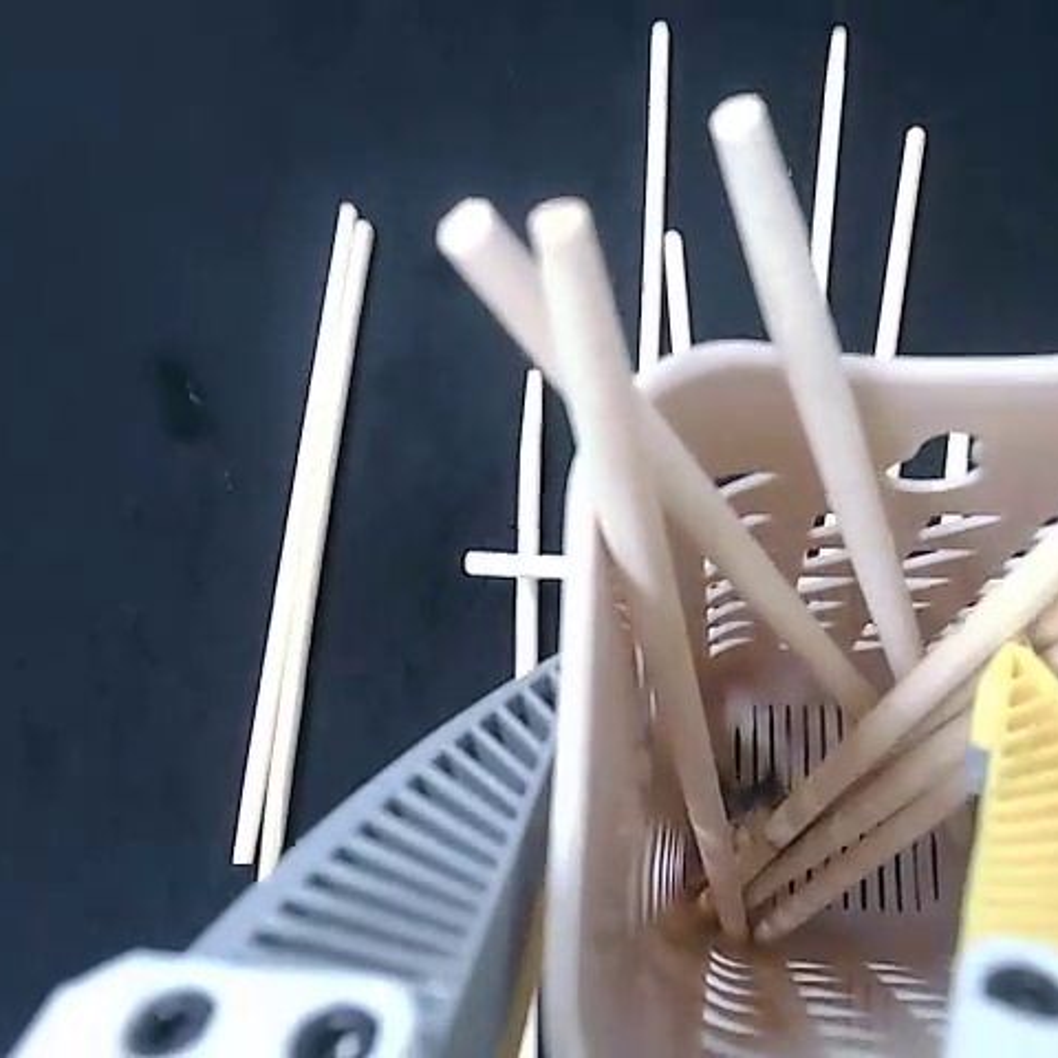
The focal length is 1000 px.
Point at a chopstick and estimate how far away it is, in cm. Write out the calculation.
Location: (322, 417)
Edges: (257, 871), (353, 228)
Size in pixels = sqrt((353 - 257)^2 + (871 - 228)^2) = 650 px
Physical size ≈ 16.6 cm
Distance = focal length * physical size / size in pixels = 1000 * 16.6 / 650 = 25.5 cm
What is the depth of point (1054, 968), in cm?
7.6
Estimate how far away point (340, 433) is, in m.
0.260
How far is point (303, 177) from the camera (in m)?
0.280
